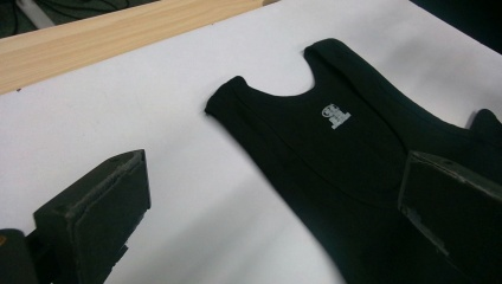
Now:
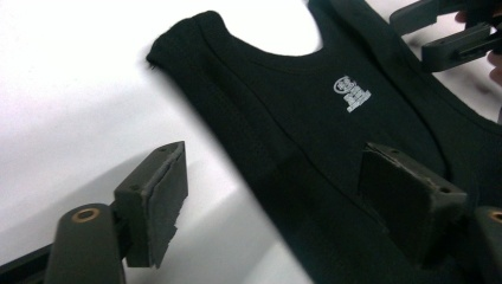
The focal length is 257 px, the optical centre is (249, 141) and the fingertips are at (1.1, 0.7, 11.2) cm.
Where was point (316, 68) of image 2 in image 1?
[309, 101]
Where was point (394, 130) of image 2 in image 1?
[368, 138]
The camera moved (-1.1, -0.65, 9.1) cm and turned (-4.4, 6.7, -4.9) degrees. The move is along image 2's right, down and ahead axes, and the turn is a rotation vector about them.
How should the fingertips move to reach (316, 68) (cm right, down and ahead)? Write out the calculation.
Same point in image 1: (309, 101)
Lens distortion: small
With the camera's turn undone = (309, 101) rotated by (4.4, -6.7, 4.9) degrees = (283, 86)
Disparity in x = 283 − 316 = -33 px
Pixels from centre = 283 − 249 = 34 px
Depth = (focal length × move right − pixels from centre × move ahead) ÷ disparity = (257 × (-1.1) − 34 × 9.1) ÷ (-33) = (-282.7 − 309.4) ÷ (-33) = -592.1 ÷ (-33) = 17.9 cm
Right of the camera = (x − centre x) × depth ÷ focal length = (316 − 249) × 17.9 ÷ 257 = 4.7 cm
Down from the camera = (y − centre y) × depth ÷ focal length = (68 − 141) × 17.9 ÷ 257 = -5.1 cm
Offset = (right, down, depth) − fingertips = (4.7, -5.1, 17.9) − (1.1, 0.7, 11.2) = (3.6, -5.8, 6.7) cm
Is that point where the fingertips would close? no
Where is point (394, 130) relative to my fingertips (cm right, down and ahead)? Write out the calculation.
Same point in image 1: (368, 138)
Lens distortion: small
With the camera's turn undone = (368, 138) rotated by (4.4, -6.7, 4.9) degrees = (334, 127)
Disparity in x = 334 − 394 = -60 px
Pixels from centre = 334 − 249 = 85 px
Depth = (focal length × move right − pixels from centre × move ahead) ÷ disparity = (257 × (-1.1) − 85 × 9.1) ÷ (-60) = (-282.7 − 773.5) ÷ (-60) = -1056.2 ÷ (-60) = 17.6 cm
Right of the camera = (x − centre x) × depth ÷ focal length = (394 − 249) × 17.6 ÷ 257 = 9.9 cm
Down from the camera = (y − centre y) × depth ÷ focal length = (130 − 141) × 17.6 ÷ 257 = -0.8 cm
Offset = (right, down, depth) − fingertips = (9.9, -0.8, 17.6) − (1.1, 0.7, 11.2) = (8.8, -1.5, 6.4) cm
Is that point where the fingertips would close? no
